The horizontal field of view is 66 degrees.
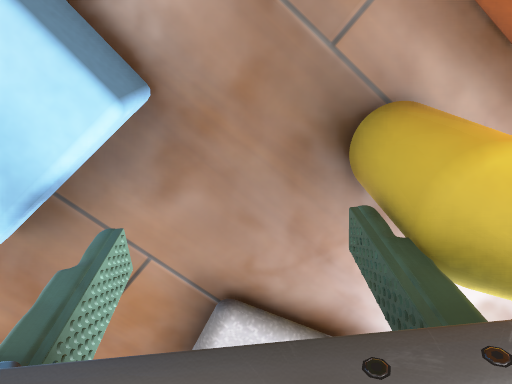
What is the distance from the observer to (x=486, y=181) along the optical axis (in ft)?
0.339

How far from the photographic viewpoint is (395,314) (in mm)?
115

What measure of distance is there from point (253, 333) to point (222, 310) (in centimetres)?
2.1

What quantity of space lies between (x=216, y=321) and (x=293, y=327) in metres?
0.044

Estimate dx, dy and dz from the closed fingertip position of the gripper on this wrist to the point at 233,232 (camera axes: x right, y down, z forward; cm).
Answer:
(-0.5, 0.2, 4.6)

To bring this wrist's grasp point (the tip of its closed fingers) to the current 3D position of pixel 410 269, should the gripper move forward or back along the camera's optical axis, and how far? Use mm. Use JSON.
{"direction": "back", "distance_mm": 49}

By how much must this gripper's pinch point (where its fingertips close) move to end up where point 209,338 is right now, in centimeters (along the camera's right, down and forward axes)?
(-1.8, 6.1, 5.1)

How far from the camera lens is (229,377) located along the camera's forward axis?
0.220 ft

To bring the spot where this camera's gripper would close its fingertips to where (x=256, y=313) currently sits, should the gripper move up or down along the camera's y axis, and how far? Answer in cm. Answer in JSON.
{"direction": "down", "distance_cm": 4.7}

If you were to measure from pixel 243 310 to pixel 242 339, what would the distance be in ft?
0.051

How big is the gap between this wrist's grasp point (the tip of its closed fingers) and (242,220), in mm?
44

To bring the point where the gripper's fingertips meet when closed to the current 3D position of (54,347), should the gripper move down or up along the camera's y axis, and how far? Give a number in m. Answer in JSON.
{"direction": "down", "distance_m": 0.020}

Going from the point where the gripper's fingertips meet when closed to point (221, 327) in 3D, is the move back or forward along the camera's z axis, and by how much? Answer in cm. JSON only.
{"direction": "forward", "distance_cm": 4.7}

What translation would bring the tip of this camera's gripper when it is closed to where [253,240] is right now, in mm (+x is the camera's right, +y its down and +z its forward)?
(6, 7, 48)

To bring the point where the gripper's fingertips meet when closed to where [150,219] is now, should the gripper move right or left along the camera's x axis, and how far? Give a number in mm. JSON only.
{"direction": "left", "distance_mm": 48}

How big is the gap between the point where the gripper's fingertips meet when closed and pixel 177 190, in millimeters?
52

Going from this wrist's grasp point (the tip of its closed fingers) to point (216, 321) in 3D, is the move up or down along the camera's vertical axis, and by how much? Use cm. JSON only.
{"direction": "down", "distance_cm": 5.0}

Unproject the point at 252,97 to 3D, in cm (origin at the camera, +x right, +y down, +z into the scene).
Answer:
(-0.2, -4.4, 18.3)

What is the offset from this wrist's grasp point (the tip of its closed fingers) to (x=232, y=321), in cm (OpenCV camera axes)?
(-0.6, 5.0, 4.6)

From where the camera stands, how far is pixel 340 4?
0.558 ft
